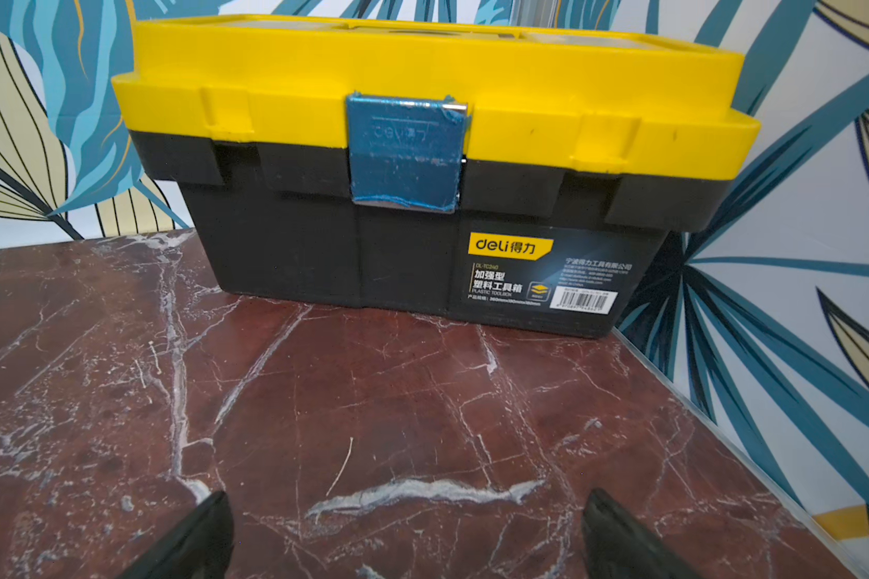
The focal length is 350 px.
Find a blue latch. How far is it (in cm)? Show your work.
Position in the image: (403, 156)
Endpoints: (348, 148), (462, 158)
Apparent size = √((462 − 348)² + (158 − 148)²) = 114 px
Physical size ≈ 6.5 cm
Depth = focal length × physical size ÷ apparent size = 350 × 6.5 ÷ 114 = 20.0 cm
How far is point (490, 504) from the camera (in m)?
0.19
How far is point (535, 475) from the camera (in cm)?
20.3
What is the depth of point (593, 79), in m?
0.18
